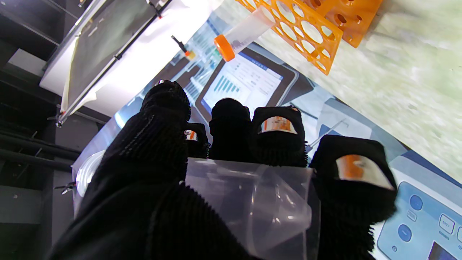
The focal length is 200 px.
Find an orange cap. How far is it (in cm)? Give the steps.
Pixel: (223, 46)
Edge pixels: (217, 36), (231, 59)
Span in pixels = √((231 − 217)² + (59 − 36)²) = 27 px
Physical span ≈ 3.2 cm
Distance from the camera = focal length × physical span / span in pixels = 200 × 3.2 / 27 = 23.7 cm
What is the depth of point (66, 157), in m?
3.235
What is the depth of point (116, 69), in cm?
133.2
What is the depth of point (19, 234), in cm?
210.9
